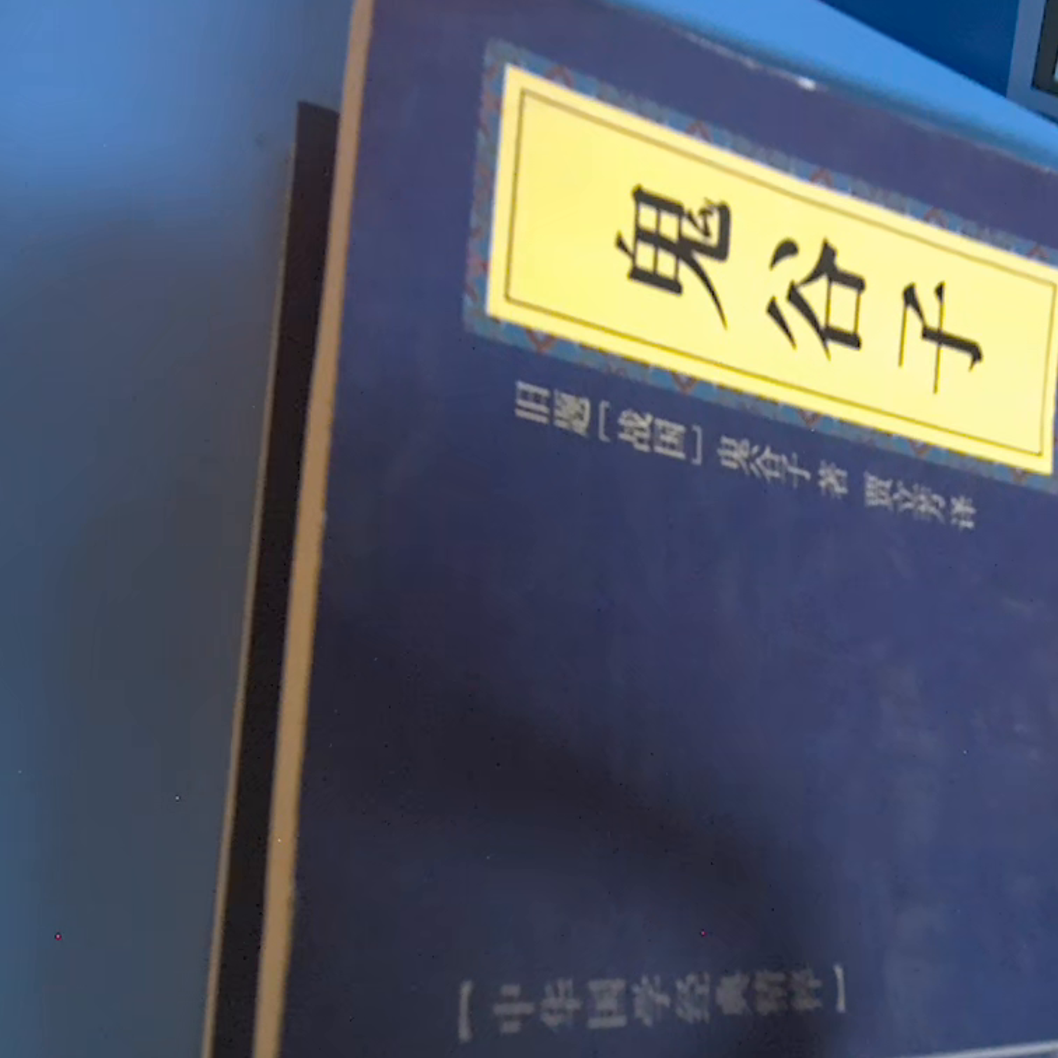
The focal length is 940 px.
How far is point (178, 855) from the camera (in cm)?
11.5
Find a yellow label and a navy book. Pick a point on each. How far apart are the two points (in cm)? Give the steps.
Yellow label: pixel (673, 254), depth ~ 11.7 cm
Navy book: pixel (795, 773), depth ~ 11.9 cm
Offset in the image plane ~ 6.3 cm
Depth offset = 11.9 - 11.7 = 0.2 cm
Total distance = sqrt(offset in the image plane**2 + depth offset**2) = sqrt(6.3**2 + 0.2**2) = 6.3 cm
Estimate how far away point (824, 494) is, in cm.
12.5
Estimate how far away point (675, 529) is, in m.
0.115
